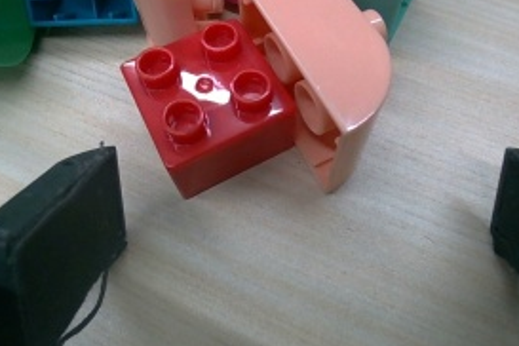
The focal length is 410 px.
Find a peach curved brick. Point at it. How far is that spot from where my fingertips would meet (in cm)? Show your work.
Where the fingertips would meet: pixel (301, 160), depth ≈ 11.2 cm
Peach curved brick: pixel (327, 54), depth ≈ 8.4 cm
Ahead = object depth - fingertip depth = 8.4 - 11.2 = -2.8 cm
Right of the fingertips ≈ 0.3 cm
Down from the fingertips ≈ -2.3 cm
Distance = √(ahead² + right² + down²) = √((-2.8)² + 0.3² + (-2.3)²) = 3.6 cm
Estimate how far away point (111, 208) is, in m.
0.08
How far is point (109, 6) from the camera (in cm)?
12.1
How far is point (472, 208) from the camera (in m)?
0.10
